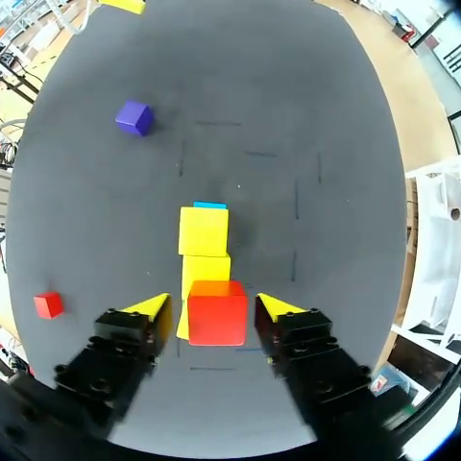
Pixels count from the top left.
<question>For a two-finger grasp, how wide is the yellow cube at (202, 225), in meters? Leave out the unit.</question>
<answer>0.030</answer>
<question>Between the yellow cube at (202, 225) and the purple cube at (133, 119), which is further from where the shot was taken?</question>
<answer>purple cube</answer>
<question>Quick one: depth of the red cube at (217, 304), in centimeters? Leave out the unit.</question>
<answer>9.2</answer>
